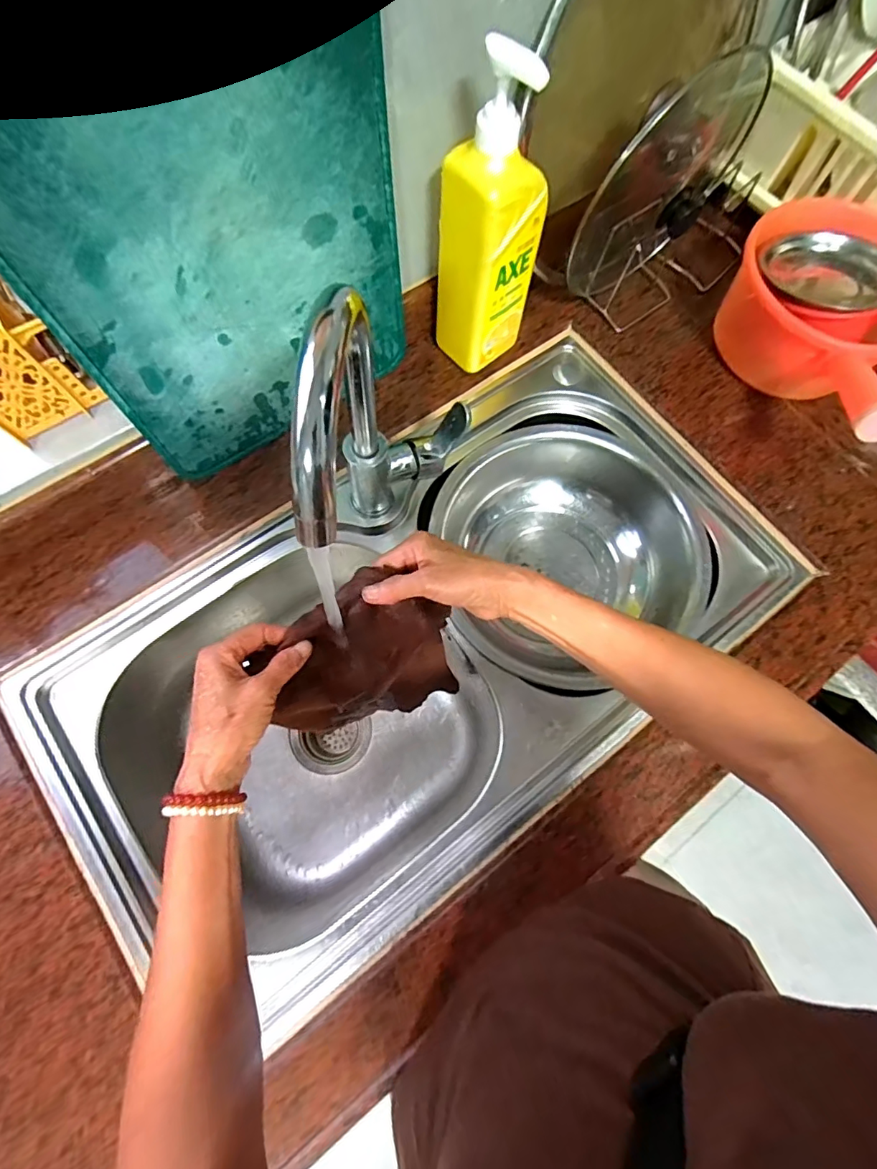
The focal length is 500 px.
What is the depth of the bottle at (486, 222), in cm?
49.6
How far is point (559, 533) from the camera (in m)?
0.57
